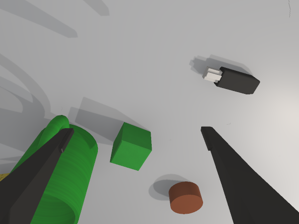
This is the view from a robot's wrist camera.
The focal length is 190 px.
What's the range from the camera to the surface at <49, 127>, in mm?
Close to 153 mm.
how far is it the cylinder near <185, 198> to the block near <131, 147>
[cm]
It's about 13 cm.
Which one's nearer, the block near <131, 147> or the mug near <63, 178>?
It's the mug.
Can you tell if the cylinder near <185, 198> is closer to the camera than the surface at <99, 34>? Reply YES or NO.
NO
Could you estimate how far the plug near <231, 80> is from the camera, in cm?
I'd say 18 cm.
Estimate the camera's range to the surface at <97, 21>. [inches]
Around 6 in.
